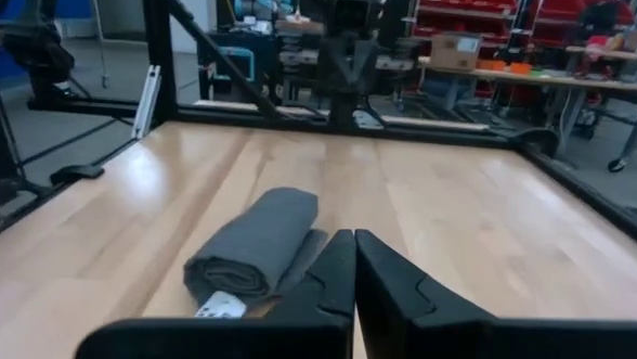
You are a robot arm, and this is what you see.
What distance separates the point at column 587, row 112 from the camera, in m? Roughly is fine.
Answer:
3.42 m
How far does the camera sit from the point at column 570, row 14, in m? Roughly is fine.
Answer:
3.29 m
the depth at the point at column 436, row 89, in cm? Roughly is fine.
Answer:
339 cm
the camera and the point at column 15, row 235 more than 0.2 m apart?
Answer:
Yes
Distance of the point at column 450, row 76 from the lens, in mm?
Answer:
3064 mm
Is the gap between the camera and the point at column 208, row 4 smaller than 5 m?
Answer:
Yes
